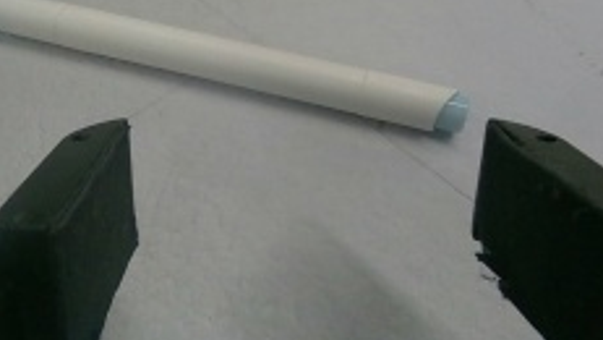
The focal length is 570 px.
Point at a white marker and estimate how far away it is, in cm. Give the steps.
Position in the image: (217, 58)
Endpoints: (216, 81), (226, 40)
Apparent span = √((226 - 216)² + (81 - 40)²) = 42 px
Physical span ≈ 1.2 cm
Distance = focal length · physical span / apparent span = 570 · 1.2 / 42 = 16.3 cm
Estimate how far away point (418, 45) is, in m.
0.18
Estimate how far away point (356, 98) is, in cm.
15.5
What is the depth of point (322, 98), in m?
0.16
